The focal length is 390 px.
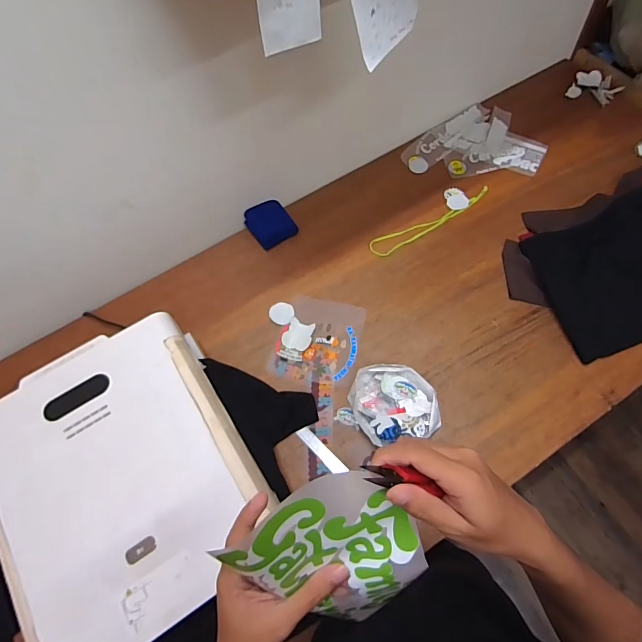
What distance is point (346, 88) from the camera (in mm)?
970

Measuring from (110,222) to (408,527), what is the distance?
933 mm

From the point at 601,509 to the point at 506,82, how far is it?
5.069ft

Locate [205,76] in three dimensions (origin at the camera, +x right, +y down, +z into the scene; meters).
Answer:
(-0.232, -0.498, 0.860)

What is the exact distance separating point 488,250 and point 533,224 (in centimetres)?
15.9

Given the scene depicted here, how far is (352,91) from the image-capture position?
0.986m

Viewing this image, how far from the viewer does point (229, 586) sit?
11.19 inches

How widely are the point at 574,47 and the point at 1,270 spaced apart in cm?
173.6

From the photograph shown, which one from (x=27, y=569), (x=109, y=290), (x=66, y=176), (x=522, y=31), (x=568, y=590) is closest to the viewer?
(x=568, y=590)

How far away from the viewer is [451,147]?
46.14 inches

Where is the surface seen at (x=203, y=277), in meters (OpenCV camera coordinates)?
(-0.310, -0.112, 1.073)

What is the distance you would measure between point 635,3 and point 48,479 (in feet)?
6.099

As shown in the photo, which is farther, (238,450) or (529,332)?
(529,332)

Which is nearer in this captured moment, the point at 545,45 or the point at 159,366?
the point at 159,366

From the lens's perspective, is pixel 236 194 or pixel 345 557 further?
pixel 236 194

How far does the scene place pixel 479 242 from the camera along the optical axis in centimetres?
100.2

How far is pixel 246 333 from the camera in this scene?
3.144ft

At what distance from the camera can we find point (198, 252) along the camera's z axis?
3.604ft

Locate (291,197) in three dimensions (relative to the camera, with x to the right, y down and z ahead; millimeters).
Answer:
(-76, -335, 1106)

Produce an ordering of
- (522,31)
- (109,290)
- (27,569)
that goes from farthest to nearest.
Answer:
(522,31), (109,290), (27,569)

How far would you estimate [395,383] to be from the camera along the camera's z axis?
829 mm

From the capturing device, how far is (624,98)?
3.860 feet

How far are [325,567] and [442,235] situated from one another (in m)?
0.902
